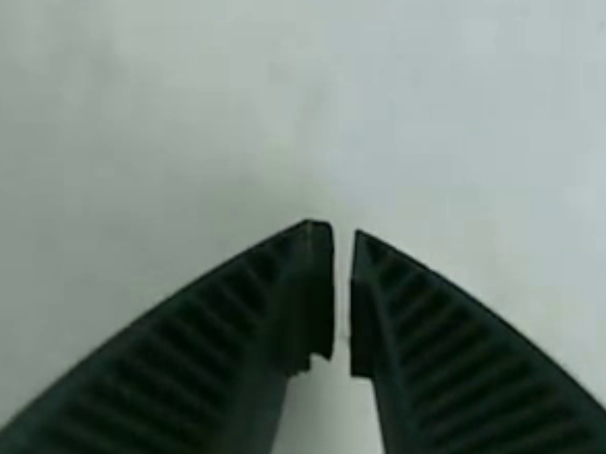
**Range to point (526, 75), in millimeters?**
That's 136 mm.

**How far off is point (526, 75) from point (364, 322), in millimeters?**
Straight line: 47 mm.

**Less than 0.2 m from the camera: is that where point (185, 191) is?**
Yes

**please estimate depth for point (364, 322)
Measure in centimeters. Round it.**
Roughly 12 cm.

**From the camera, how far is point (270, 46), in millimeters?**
That's 141 mm.

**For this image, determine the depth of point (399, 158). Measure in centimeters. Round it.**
It's 14 cm away.

